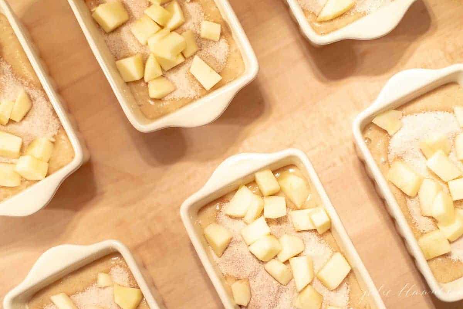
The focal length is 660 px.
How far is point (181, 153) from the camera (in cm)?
35.4
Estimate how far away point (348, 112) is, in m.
0.353
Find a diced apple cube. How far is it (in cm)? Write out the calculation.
Position in the image: (334, 271)
Edge pixels: (324, 285), (344, 257)
Apparent span = √((344 - 324)² + (285 - 257)²) = 34 px
Real span ≈ 1.7 cm
Distance from the camera = focal length × real span / apparent span = 660 × 1.7 / 34 = 33.0 cm
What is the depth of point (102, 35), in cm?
34.8
